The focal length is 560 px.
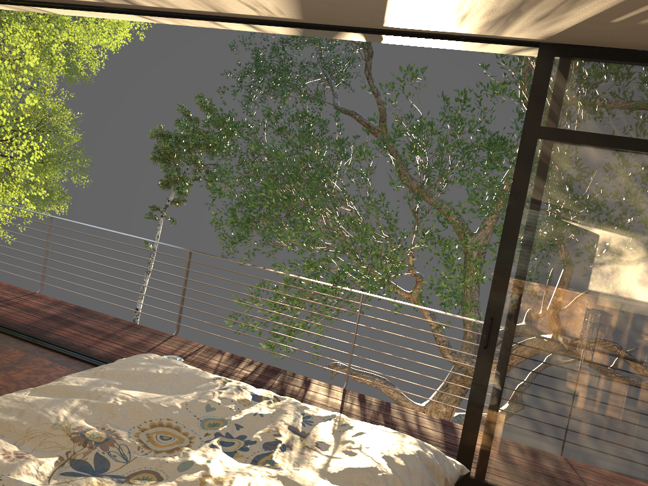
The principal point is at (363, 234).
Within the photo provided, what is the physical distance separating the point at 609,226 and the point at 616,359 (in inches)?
26.4

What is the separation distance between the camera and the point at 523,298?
9.75ft

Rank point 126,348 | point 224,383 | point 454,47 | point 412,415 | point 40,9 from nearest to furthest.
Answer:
point 224,383 < point 454,47 < point 412,415 < point 126,348 < point 40,9

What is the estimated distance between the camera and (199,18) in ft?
12.3

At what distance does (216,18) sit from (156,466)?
113 inches

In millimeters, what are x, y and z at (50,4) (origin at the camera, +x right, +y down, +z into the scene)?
(-2270, -1677, 4070)

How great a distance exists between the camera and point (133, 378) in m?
2.36

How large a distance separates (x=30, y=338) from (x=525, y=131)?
385 cm

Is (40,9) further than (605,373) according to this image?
Yes

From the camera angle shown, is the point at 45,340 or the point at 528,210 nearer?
the point at 528,210

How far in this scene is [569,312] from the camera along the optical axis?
289 cm

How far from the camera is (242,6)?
3086 mm

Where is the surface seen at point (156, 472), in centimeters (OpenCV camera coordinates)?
(-63, 73, 171)

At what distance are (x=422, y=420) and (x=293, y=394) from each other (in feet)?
3.12

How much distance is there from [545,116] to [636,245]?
80cm

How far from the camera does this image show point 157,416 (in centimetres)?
203

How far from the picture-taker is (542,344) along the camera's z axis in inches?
116

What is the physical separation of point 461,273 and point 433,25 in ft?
16.2

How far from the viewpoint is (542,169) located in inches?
116

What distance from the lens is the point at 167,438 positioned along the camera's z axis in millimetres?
1924

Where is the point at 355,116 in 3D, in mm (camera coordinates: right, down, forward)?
(-151, -2531, 11945)

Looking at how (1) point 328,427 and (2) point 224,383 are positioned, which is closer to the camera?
(1) point 328,427

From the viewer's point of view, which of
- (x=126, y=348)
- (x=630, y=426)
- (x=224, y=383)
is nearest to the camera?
(x=224, y=383)
